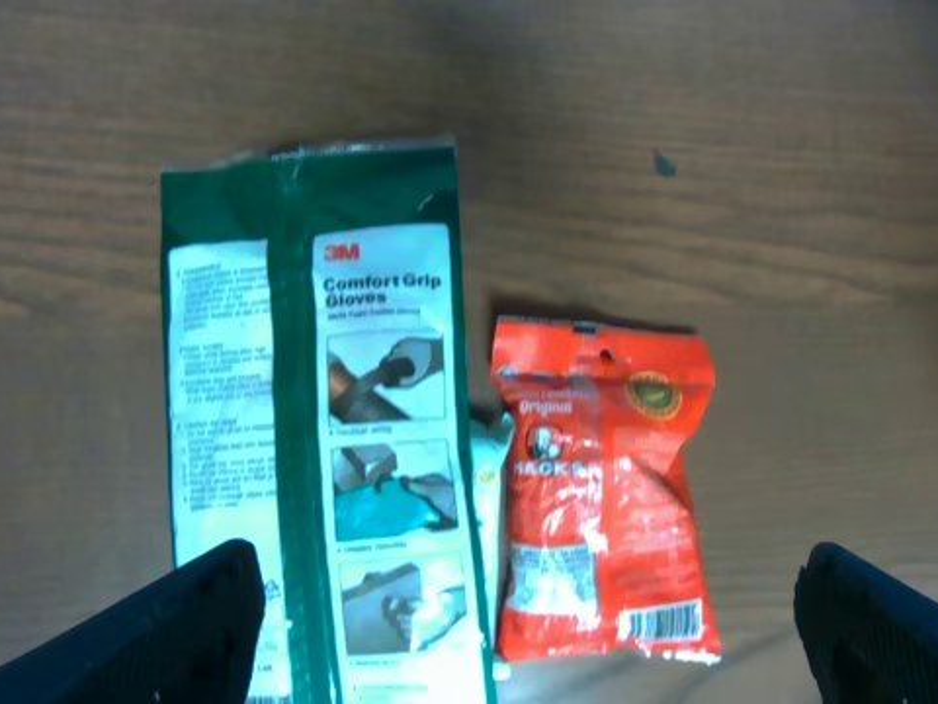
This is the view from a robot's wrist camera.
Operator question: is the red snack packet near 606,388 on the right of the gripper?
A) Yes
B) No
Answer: A
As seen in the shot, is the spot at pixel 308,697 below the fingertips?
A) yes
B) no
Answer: A
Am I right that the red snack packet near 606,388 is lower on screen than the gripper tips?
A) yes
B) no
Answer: B
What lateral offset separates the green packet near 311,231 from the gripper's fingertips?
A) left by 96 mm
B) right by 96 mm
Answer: A
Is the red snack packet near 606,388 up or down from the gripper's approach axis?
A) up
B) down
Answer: B
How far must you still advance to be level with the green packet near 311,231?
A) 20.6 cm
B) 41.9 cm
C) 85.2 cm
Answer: A
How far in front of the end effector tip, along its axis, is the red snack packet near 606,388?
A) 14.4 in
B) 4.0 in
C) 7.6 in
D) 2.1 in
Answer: C
